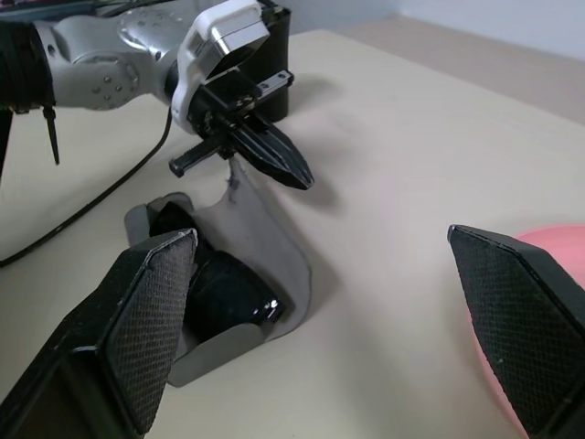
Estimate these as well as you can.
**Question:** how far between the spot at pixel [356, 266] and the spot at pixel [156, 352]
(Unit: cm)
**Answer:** That's roughly 19.7 cm.

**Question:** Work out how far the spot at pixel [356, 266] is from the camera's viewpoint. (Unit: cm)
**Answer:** Estimated at 25.5 cm.

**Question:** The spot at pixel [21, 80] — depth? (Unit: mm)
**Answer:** Roughly 236 mm.

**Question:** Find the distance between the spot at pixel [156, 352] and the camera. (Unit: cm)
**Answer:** The spot at pixel [156, 352] sits about 7.2 cm away.

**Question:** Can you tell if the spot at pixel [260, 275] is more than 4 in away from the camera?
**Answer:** Yep.

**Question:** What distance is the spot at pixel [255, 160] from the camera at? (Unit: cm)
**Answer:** Roughly 26.3 cm.

